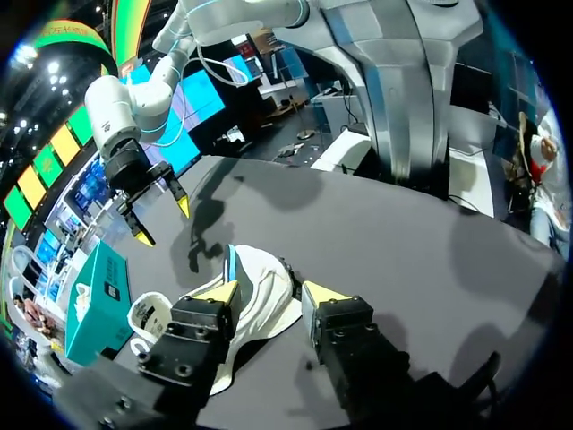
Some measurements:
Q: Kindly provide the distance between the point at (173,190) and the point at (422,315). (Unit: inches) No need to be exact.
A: 17 in.
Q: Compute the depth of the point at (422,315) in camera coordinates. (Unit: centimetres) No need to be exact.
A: 16 cm.
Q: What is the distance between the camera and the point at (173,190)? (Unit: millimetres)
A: 287 mm.
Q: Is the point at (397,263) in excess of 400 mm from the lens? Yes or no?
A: No.
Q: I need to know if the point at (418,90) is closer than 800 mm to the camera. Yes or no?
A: Yes.
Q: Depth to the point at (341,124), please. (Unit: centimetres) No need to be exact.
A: 105 cm.
